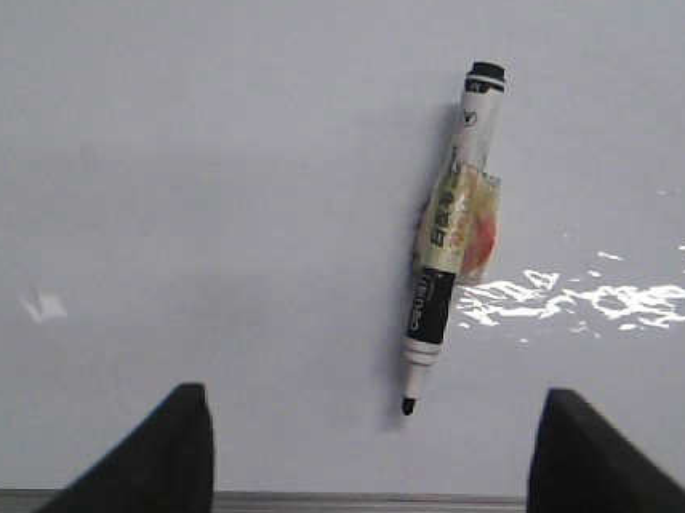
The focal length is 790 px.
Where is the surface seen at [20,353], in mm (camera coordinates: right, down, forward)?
(-128, 39, 326)

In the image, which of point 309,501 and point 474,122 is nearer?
point 474,122

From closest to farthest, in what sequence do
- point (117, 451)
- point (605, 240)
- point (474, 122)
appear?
point (117, 451) → point (474, 122) → point (605, 240)

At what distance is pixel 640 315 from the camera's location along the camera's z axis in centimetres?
31.2

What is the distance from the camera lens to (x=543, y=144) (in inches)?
12.32

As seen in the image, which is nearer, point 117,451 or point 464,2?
point 117,451

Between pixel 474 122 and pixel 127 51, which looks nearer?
pixel 474 122

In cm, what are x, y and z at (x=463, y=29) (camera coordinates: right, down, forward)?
(4.9, -9.2, 31.4)

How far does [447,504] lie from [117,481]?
252mm

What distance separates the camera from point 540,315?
0.314 m

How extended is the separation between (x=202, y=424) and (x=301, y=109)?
0.229 meters

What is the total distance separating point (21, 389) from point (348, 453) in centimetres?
13.3

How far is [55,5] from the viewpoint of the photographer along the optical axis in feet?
1.062

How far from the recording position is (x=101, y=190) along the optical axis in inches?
12.73

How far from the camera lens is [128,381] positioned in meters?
0.323

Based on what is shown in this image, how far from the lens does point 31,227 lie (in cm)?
32.5

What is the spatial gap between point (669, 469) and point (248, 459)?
6.55 inches

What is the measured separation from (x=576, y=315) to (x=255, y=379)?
0.131 meters

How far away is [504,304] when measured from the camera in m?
0.315

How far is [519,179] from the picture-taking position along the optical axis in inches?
12.35

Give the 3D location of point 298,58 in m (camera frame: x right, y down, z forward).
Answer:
(-0.018, -0.081, 0.318)

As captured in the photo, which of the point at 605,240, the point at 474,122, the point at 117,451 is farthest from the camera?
the point at 605,240

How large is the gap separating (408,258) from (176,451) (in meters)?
0.228
